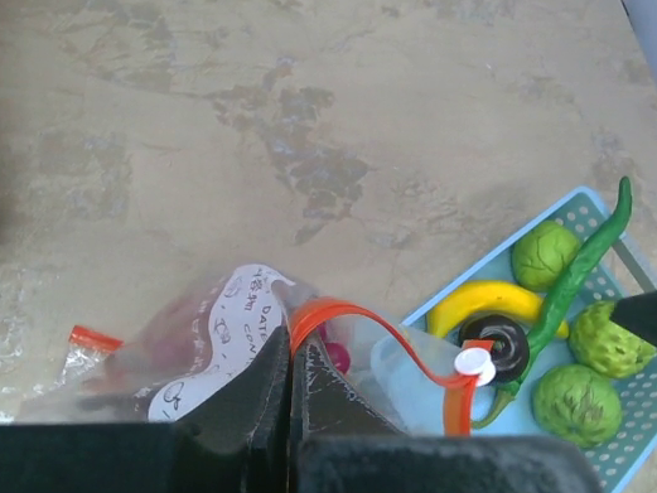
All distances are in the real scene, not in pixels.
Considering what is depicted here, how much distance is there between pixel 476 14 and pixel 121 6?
16.46 inches

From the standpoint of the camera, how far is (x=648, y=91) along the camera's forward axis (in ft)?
2.248

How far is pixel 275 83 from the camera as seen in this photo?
49.3 cm

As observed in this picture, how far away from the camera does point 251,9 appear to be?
1.679ft

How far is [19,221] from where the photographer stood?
1.246ft

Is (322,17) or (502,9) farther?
(502,9)

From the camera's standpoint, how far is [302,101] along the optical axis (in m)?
0.497

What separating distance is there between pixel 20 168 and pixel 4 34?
0.128m

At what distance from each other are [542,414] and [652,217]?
0.329 m

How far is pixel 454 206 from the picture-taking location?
518 mm

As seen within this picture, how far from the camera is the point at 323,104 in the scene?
1.655ft

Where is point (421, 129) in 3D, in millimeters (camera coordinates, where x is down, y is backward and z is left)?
(-127, -535, -101)

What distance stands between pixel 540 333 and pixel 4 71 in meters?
0.523

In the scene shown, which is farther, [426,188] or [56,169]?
[426,188]

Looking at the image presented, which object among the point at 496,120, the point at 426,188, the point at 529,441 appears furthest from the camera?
the point at 496,120

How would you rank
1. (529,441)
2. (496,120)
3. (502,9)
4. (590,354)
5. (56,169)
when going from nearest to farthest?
1. (529,441)
2. (56,169)
3. (590,354)
4. (496,120)
5. (502,9)

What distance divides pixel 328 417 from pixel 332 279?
0.370 m

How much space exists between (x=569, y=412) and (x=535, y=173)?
0.901 feet

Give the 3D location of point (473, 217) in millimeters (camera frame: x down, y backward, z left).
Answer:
(-31, -521, -153)

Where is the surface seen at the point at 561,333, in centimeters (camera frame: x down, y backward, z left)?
(8.6, -48.1, -23.0)

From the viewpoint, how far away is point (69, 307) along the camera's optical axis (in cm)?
37.3

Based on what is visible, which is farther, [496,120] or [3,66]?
[496,120]

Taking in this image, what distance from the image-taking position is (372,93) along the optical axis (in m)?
0.528
